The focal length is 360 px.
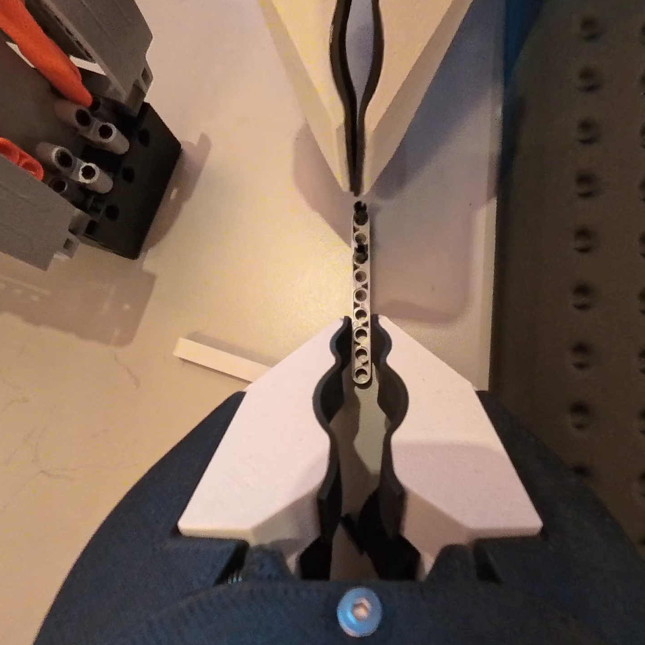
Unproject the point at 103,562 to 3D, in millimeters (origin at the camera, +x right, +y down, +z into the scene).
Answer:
(-35, 39, 59)

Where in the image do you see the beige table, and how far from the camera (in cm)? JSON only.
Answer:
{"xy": [47, 394], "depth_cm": 16.6}

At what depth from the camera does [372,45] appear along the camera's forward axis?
0.180 metres

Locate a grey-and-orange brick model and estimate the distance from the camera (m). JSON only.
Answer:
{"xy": [23, 113], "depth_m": 0.135}

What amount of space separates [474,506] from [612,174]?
0.463 ft

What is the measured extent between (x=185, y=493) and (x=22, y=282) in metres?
0.157

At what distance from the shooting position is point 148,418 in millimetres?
158

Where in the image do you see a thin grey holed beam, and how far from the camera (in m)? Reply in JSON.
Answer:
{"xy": [361, 287], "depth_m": 0.152}

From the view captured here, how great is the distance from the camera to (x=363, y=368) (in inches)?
5.77

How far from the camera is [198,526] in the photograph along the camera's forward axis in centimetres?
6.3

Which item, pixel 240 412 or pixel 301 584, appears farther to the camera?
pixel 240 412

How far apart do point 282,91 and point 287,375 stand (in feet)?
0.471

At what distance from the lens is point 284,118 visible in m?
0.179

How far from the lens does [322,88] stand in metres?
0.106

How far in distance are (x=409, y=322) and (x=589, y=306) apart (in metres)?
0.067

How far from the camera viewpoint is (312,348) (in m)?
0.113

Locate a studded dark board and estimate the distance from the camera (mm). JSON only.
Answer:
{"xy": [633, 254], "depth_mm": 125}

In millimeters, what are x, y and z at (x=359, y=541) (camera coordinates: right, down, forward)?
(15, 88, 134)

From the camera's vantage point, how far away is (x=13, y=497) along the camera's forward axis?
15.9 centimetres
